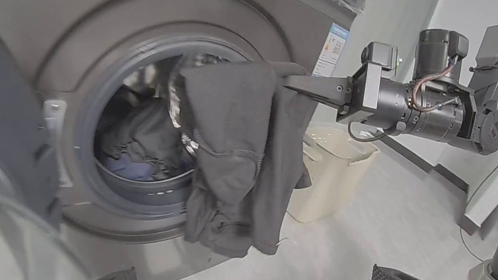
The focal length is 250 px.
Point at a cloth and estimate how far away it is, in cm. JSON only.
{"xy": [247, 122], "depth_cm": 25.9}
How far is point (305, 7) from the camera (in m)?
0.36
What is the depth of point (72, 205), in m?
0.33
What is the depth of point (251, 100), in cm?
25.2
